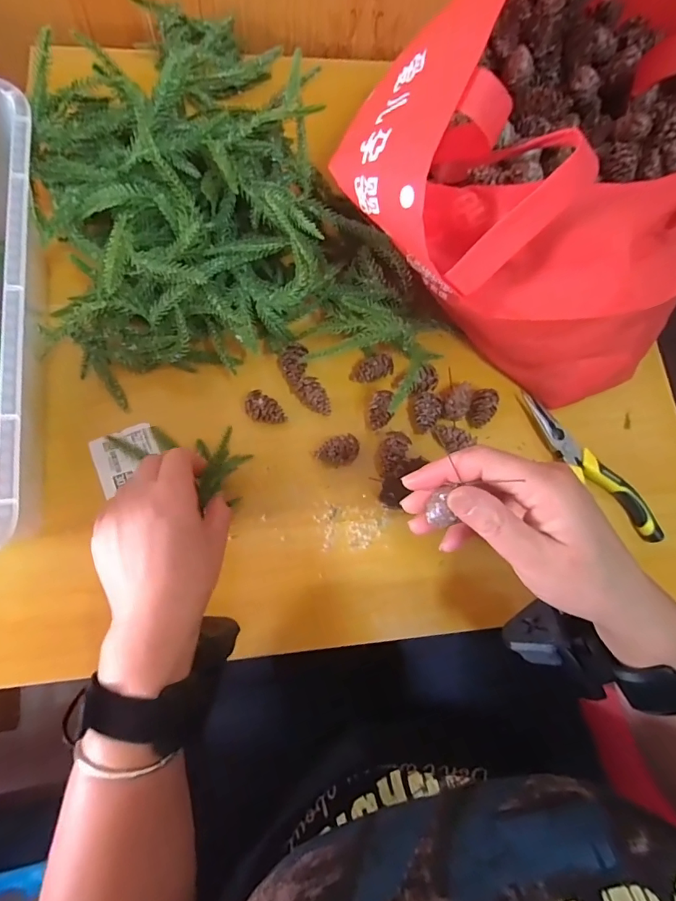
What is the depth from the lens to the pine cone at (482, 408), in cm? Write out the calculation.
Opposite edges: (489, 388), (476, 429)
Actual size across the view ≈ 3.7 cm
Apparent size = √((489 - 476)² + (429 - 388)²) = 43 px
Focal length ≈ 470 px
Distance = focal length × actual size / apparent size = 470 × 3.7 / 43 = 40.4 cm
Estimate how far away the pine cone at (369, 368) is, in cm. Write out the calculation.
Opposite edges: (349, 375), (393, 362)
Actual size across the view ≈ 3.9 cm
Apparent size = √((393 - 349)² + (375 - 362)²) = 46 px
Distance = focal length × actual size / apparent size = 470 × 3.9 / 46 = 39.8 cm
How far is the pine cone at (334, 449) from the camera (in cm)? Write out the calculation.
Opposite edges: (314, 451), (359, 451)
Actual size across the view ≈ 3.7 cm
Apparent size = 359 - 314 = 45 px
Distance = focal length × actual size / apparent size = 470 × 3.7 / 45 = 38.6 cm
